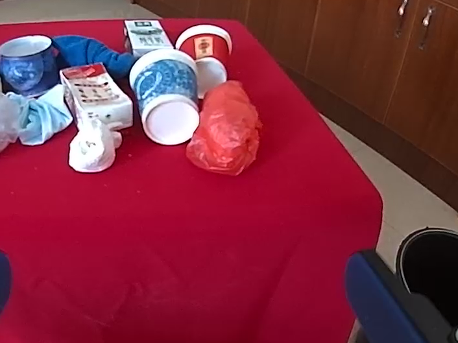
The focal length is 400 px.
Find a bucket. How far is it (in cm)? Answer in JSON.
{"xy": [161, 78], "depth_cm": 38.1}
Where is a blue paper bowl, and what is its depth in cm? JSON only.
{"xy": [28, 69], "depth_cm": 44.2}
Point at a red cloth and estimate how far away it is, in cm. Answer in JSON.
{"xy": [158, 271], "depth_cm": 32.9}
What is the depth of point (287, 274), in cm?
35.6
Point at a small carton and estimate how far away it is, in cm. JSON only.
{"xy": [89, 90], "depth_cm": 40.7}
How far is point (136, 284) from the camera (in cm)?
33.6
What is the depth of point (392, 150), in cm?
117.3
